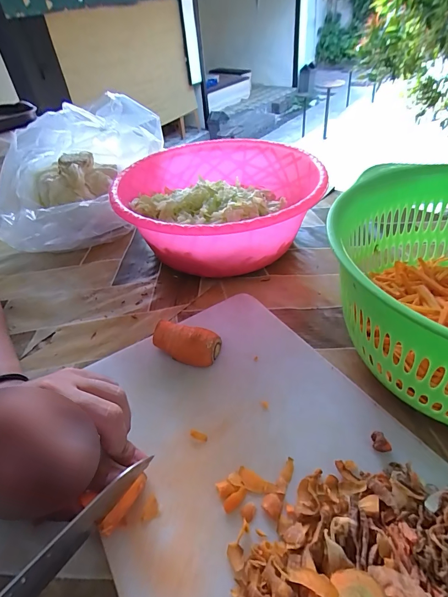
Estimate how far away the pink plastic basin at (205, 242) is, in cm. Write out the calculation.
Opposite edges: (108, 194), (325, 194)
Real size ≈ 26.5 cm
Size in pixels = 325 - 108 = 217 px
Focal length ≈ 340 px
Distance = focal length · real size / size in pixels = 340 · 26.5 / 217 = 41.5 cm
